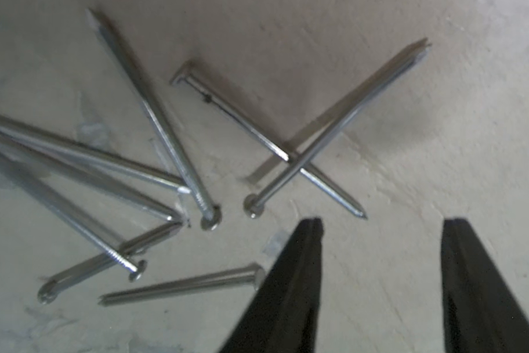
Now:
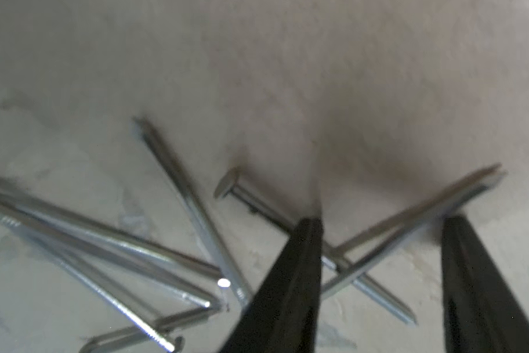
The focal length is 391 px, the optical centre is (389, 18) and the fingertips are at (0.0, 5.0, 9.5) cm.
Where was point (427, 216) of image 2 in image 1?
[366, 98]
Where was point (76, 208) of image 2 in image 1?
[33, 120]
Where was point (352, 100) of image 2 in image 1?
out of view
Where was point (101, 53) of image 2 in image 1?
out of view
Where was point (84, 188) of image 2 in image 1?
[41, 96]
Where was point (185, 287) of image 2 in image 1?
[146, 201]
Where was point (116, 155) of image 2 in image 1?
[72, 54]
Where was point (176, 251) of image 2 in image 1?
[136, 161]
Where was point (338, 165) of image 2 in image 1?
[285, 50]
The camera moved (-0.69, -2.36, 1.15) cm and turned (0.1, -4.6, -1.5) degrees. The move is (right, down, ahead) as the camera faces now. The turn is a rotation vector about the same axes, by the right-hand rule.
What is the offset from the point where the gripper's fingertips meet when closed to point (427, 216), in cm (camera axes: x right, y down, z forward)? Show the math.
Match in image 1: (366, 98)
Lens distortion: small
With the camera's turn undone = (366, 98) rotated by (-0.1, 4.6, 1.5) degrees = (395, 98)
Shift in y = 98 - 216 = -118 px
Pixels from centre = 98 - 18 = 80 px
Depth = (focal length × move down - pixels from centre × move ahead) / shift = (391 × (-2.36) - 80 × 1.15) / (-118) = (-922.76 - 92) / (-118) = -1014.76 / (-118) = 8.6 cm
Right of the camera ≈ 0.8 cm
Down from the camera ≈ 4.1 cm
From the fingertips = (right, down, depth) - fingertips = (0.8, 4.1, 8.6) - (0.0, 5.0, 9.5) = (0.8, -0.9, -0.9) cm
Is that point where the fingertips would close? maybe
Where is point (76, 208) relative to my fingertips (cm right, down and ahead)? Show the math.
Match in image 1: (33, 120)
Lens distortion: small
With the camera's turn undone = (33, 120) rotated by (-0.1, 4.6, 1.5) degrees = (84, 106)
Shift in y = 106 - 208 = -102 px
Pixels from centre = 106 - 18 = 88 px
Depth = (focal length × move down - pixels from centre × move ahead) / shift = (391 × (-2.36) - 88 × 1.15) / (-102) = (-922.76 - 101.2) / (-102) = -1023.96 / (-102) = 10.0 cm
Right of the camera ≈ -8.0 cm
Down from the camera ≈ 4.6 cm
From the fingertips = (right, down, depth) - fingertips = (-8.0, 4.6, 10.0) - (0.0, 5.0, 9.5) = (-8.0, -0.4, 0.5) cm
Is that point where the fingertips would close? no
